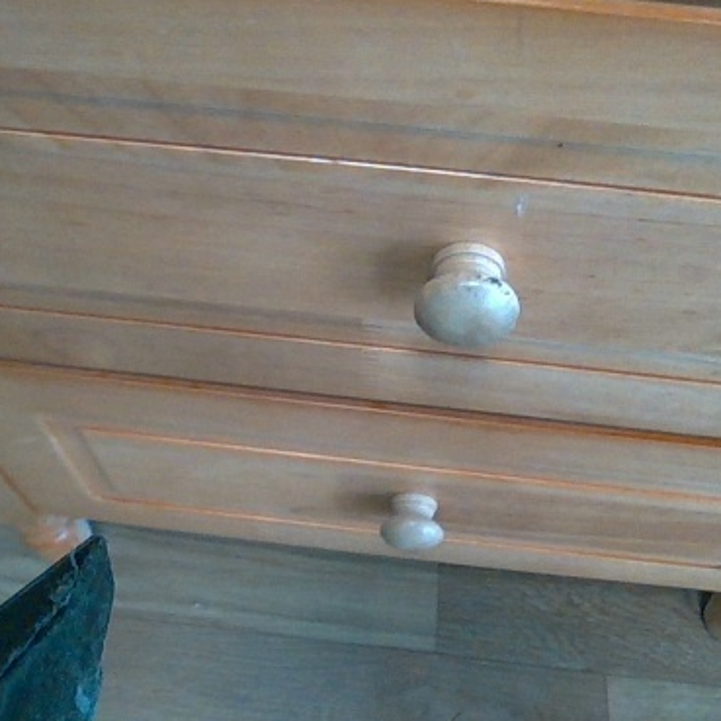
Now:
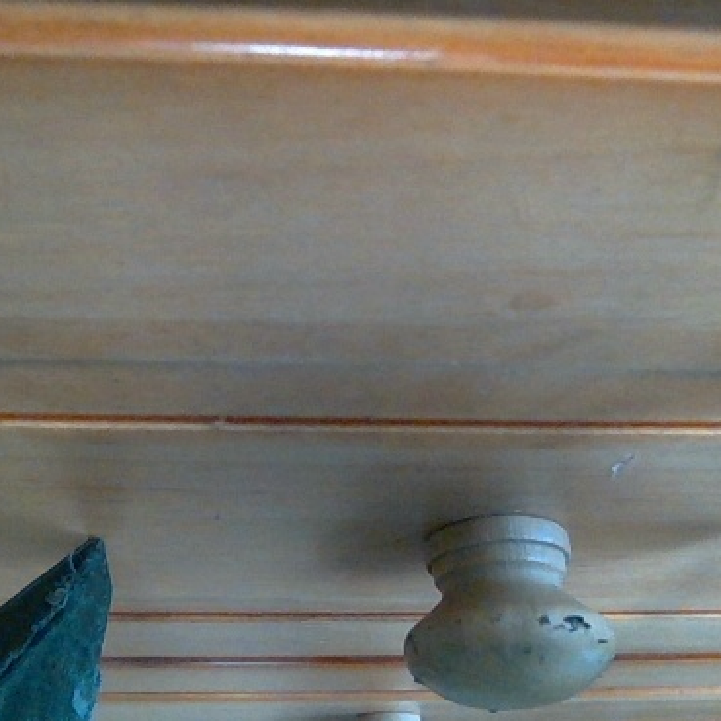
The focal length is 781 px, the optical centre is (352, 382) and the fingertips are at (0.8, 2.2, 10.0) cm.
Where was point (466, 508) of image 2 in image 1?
[448, 235]
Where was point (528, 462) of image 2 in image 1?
[475, 198]
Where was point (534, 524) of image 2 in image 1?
[484, 248]
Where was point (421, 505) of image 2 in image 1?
[430, 228]
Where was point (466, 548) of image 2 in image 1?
[450, 255]
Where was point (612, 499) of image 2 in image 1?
[521, 234]
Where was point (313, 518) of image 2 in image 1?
[359, 237]
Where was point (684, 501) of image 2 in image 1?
[559, 239]
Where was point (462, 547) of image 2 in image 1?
[449, 255]
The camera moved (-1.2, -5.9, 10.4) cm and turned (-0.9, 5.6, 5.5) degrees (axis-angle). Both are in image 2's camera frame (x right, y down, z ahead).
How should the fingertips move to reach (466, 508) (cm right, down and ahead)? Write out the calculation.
Same point in image 1: (448, 235)
Lens distortion: small
Without the rotation = (448, 235) rotated by (0.9, -5.6, -5.5) degrees = (356, 218)
Parallax in y = 218 - 508 = -290 px
Pixels from centre = 218 - 382 = -164 px
Depth = (focal length * move down - pixels from centre * move ahead) / parallax = (781 * (-5.9) - (-164) * 10.4) / (-290) = (-4607.9 - (-1705.6)) / (-290) = -2902.3 / (-290) = 10.0 cm
Right of the camera = (x - centre x) * depth / focal length = (466 - 352) * 10.0 / 781 = 1.5 cm
Down from the camera = (y - centre y) * depth / focal length = (508 - 382) * 10.0 / 781 = 1.6 cm
From the fingertips = (right, down, depth) - fingertips = (1.5, 1.6, 10.0) - (0.8, 2.2, 10.0) = (0.7, -0.6, 0.0) cm
Would closing now pinch that exact spot? yes
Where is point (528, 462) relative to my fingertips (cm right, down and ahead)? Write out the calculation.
Same point in image 1: (475, 198)
Lens distortion: small
Without the rotation = (475, 198) rotated by (0.9, -5.6, -5.5) degrees = (380, 180)
Parallax in y = 180 - 462 = -282 px
Pixels from centre = 180 - 382 = -202 px
Depth = (focal length * move down - pixels from centre * move ahead) / parallax = (781 * (-5.9) - (-202) * 10.4) / (-282) = (-4607.9 - (-2100.8)) / (-282) = -2507.1 / (-282) = 8.9 cm
Right of the camera = (x - centre x) * depth / focal length = (528 - 352) * 8.9 / 781 = 2.0 cm
Down from the camera = (y - centre y) * depth / focal length = (462 - 382) * 8.9 / 781 = 0.9 cm
From the fingertips = (right, down, depth) - fingertips = (2.0, 0.9, 8.9) - (0.8, 2.2, 10.0) = (1.2, -1.3, -1.1) cm
Would closing now pinch that exact spot? maybe
